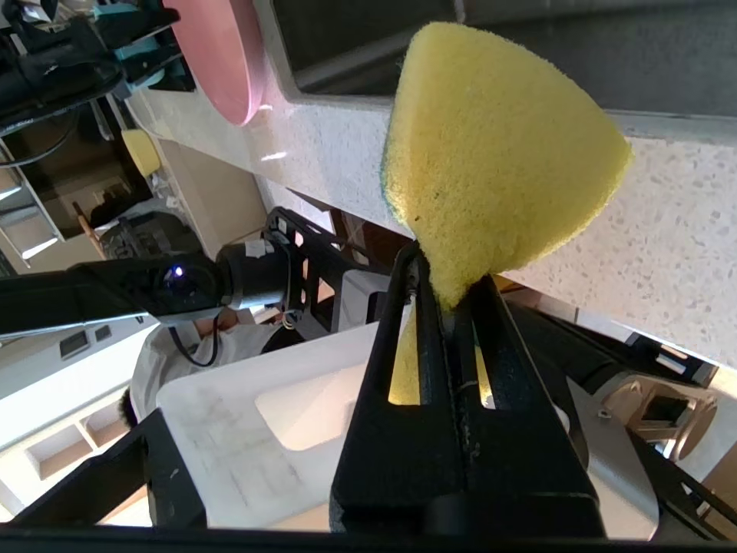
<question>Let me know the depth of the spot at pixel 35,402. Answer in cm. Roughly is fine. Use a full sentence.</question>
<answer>The spot at pixel 35,402 has a depth from the camera of 343cm.</answer>
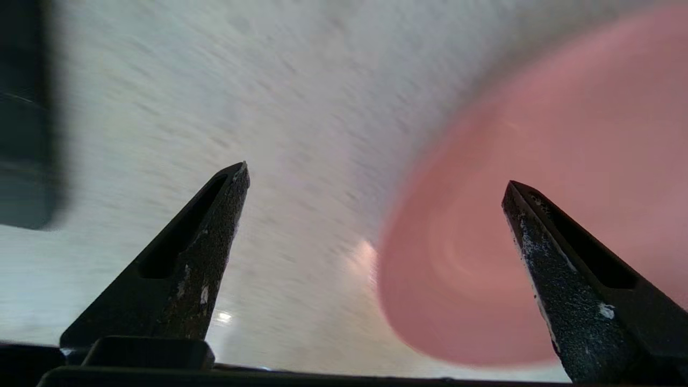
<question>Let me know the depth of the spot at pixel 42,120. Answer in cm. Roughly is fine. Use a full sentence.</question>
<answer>The spot at pixel 42,120 has a depth from the camera of 12cm.</answer>
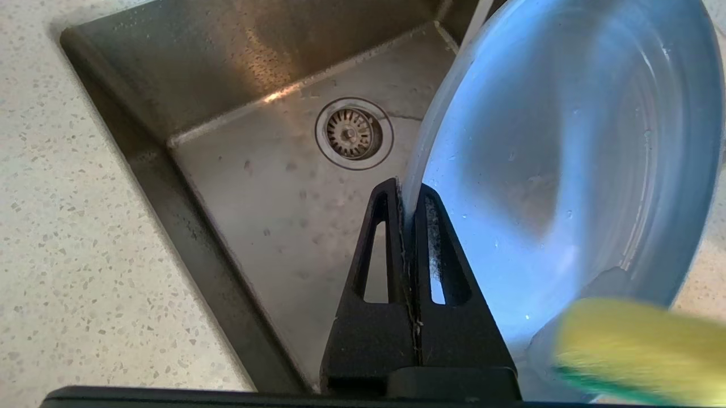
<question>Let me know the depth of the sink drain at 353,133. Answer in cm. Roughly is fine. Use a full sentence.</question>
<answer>The sink drain at 353,133 has a depth from the camera of 53cm.</answer>
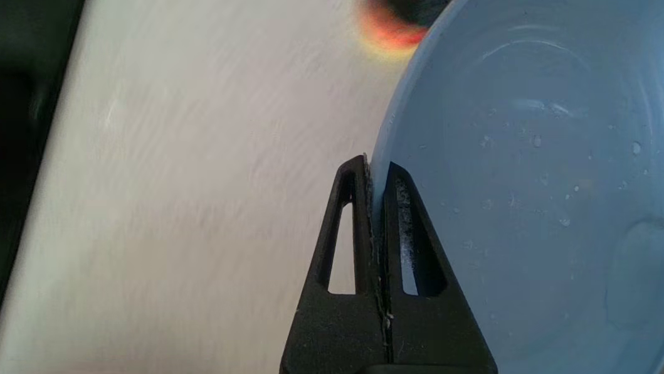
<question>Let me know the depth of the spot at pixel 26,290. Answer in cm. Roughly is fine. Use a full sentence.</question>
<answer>The spot at pixel 26,290 has a depth from the camera of 26cm.</answer>
